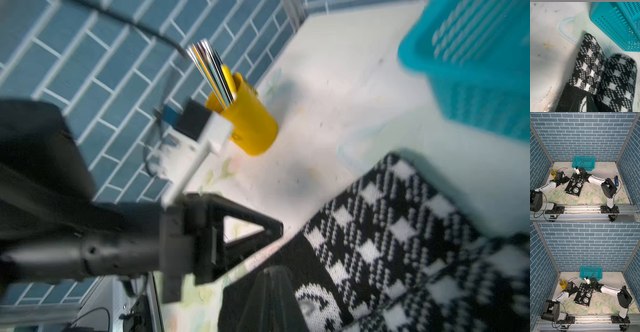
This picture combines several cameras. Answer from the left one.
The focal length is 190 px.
How far is the yellow pencil cup at (250, 126) from the fingertips, broken down into sideways, up-down and forward-back?
[a] right: 29mm, up: 6mm, forward: 259mm
[b] left: 29mm, up: 6mm, forward: 259mm

b

How far is the basket at (473, 71) from the fingertips, broken down into sideways, up-down and forward-back?
[a] right: 153mm, down: 87mm, forward: 92mm
[b] right: 153mm, up: 87mm, forward: 92mm
[c] left: 153mm, down: 87mm, forward: 92mm
[d] left: 153mm, up: 87mm, forward: 92mm

b

